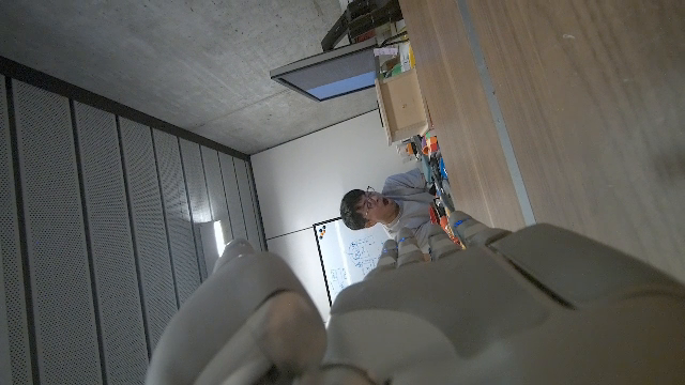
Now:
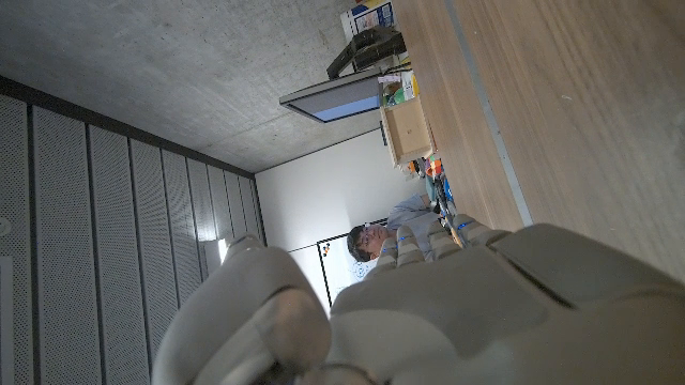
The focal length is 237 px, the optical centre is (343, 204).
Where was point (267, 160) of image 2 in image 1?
[262, 142]
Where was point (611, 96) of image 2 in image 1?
[620, 24]
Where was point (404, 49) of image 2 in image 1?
[400, 17]
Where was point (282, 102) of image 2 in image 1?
[273, 75]
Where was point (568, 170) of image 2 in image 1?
[566, 124]
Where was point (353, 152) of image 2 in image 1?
[350, 133]
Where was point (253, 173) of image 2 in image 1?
[248, 155]
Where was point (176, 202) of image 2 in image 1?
[169, 187]
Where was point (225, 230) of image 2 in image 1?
[221, 214]
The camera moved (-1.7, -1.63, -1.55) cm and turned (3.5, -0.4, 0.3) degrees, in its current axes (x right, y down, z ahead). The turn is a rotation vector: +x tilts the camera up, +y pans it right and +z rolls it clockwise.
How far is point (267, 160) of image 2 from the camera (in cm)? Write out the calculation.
Match in image 1: (262, 142)
Lens distortion: small
Without the rotation = (262, 142) rotated by (-3.5, 0.4, -0.3) degrees = (265, 158)
Shift in x = 265 - 267 = -2 px, too small to triangulate
Estimated depth ≈ 241.2 cm
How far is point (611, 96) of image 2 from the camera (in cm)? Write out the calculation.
Match in image 1: (620, 24)
Lens distortion: small, but non-square pixels can throw off triangulation
Estimated depth ≈ 12.7 cm
